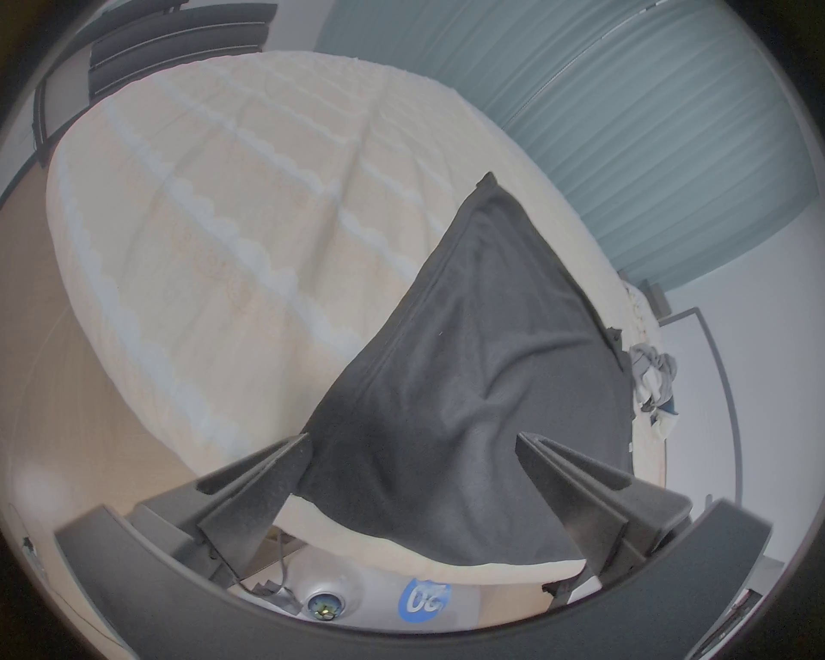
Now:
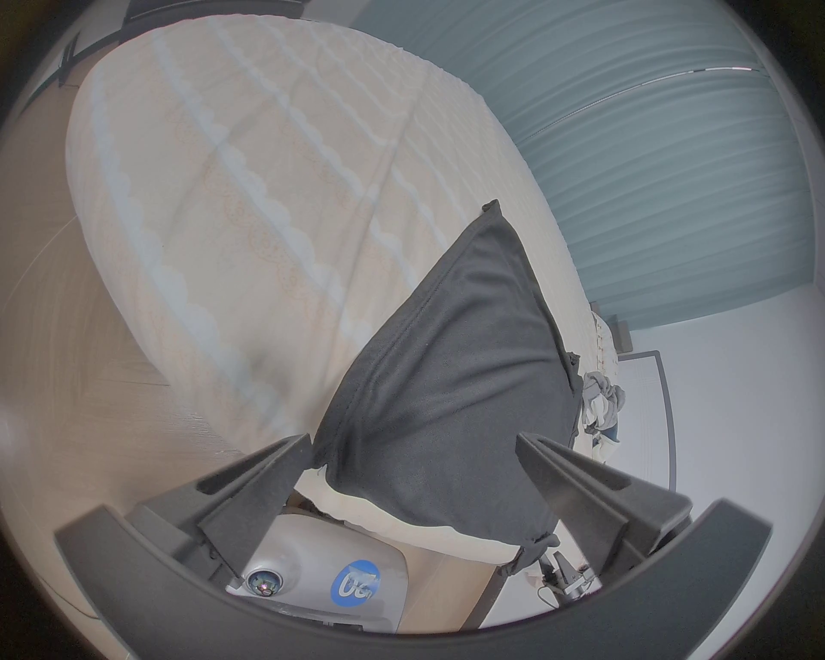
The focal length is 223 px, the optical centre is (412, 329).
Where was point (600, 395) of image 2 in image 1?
[650, 367]
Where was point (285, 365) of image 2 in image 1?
[245, 393]
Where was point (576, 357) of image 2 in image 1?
[618, 332]
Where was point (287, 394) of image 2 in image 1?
[251, 427]
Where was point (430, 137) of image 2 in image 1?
[400, 128]
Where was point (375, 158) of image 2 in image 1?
[336, 155]
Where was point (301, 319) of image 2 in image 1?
[259, 337]
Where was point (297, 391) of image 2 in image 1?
[263, 423]
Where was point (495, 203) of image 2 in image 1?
[489, 175]
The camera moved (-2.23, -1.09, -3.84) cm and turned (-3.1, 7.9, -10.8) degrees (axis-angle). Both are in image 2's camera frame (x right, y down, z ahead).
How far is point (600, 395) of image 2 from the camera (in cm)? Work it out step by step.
Match in image 1: (650, 367)
Lens distortion: too large to triangulate
Estimated depth ≈ 60.9 cm
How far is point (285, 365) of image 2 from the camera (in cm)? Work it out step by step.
Match in image 1: (245, 393)
Lens distortion: too large to triangulate
Estimated depth ≈ 11.6 cm
